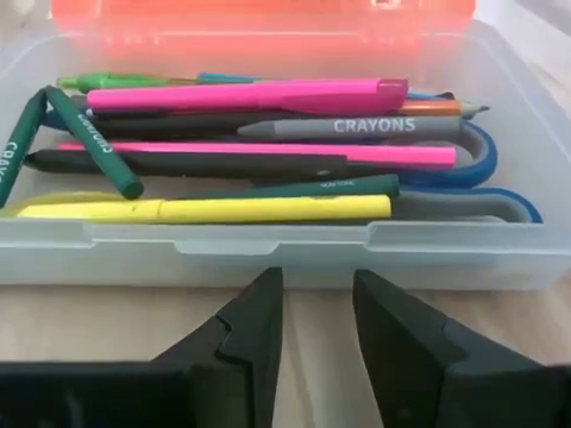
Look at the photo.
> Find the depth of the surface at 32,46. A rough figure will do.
18 centimeters.
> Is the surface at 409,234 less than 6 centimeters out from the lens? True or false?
False.
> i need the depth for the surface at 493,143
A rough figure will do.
14 centimeters.
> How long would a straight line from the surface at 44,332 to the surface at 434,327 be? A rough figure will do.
11 centimeters.
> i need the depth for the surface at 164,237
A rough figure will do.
10 centimeters.
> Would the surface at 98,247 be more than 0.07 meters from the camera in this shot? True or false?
True.
